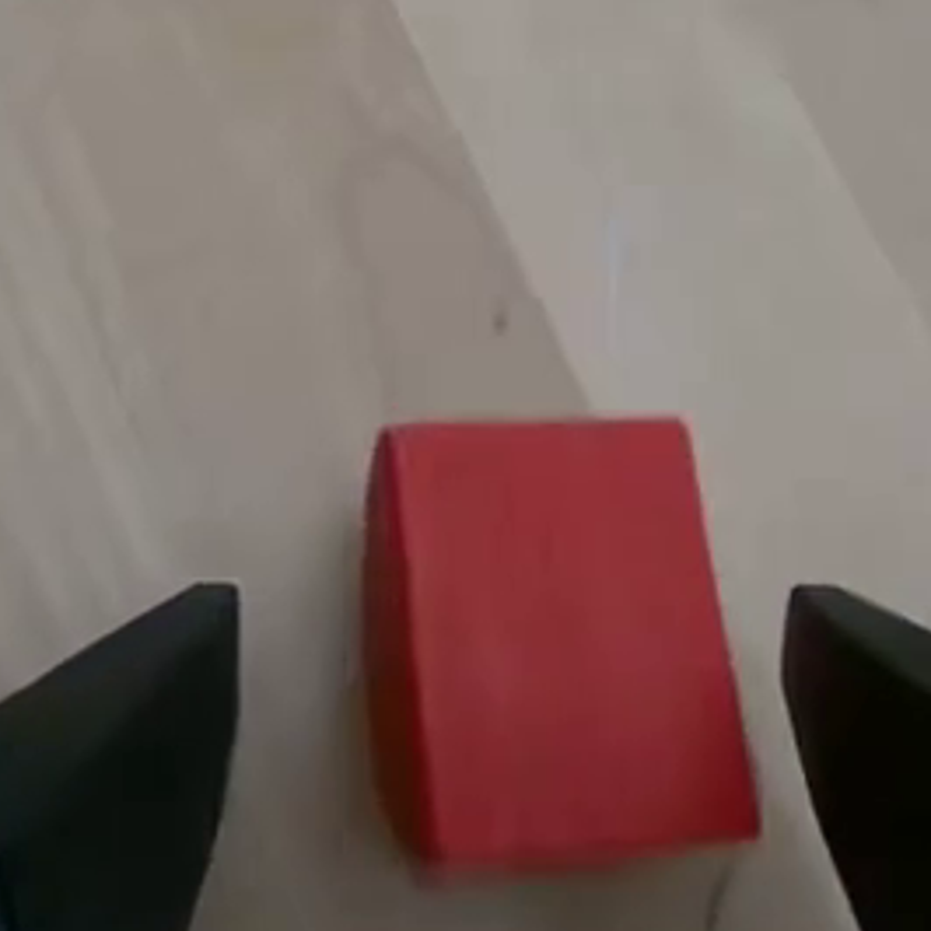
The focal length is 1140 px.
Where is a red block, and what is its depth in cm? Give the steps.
Position in the image: (551, 670)
Endpoints: (533, 424), (573, 863)
Size in the image = √((573 - 533)² + (863 - 424)²) = 441 px
Real size ≈ 3.7 cm
Depth = focal length × real size / size in the image = 1140 × 3.7 / 441 = 9.6 cm
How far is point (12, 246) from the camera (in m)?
0.12
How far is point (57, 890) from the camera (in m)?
0.07
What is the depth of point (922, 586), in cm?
13.0
